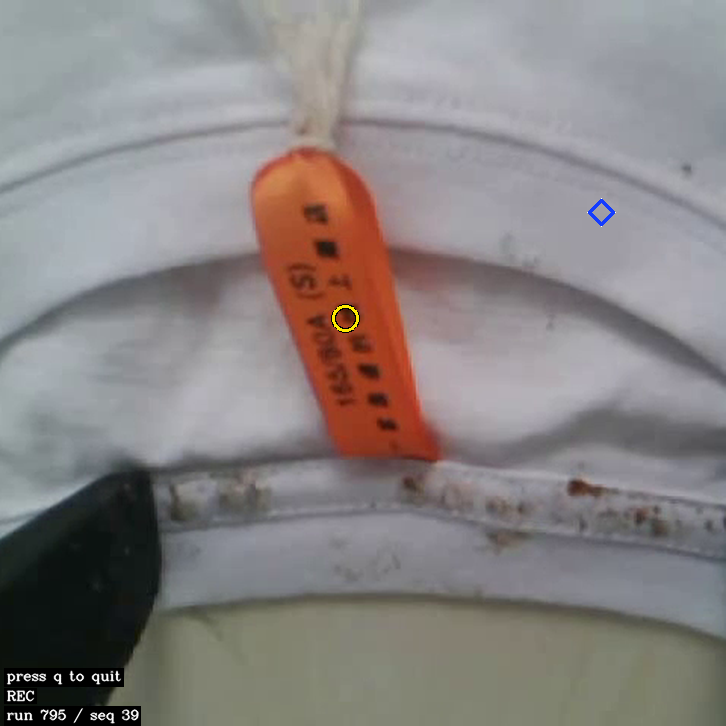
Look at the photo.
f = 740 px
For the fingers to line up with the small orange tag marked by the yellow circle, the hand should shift 1.4 cm to the left.
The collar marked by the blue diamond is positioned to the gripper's right.
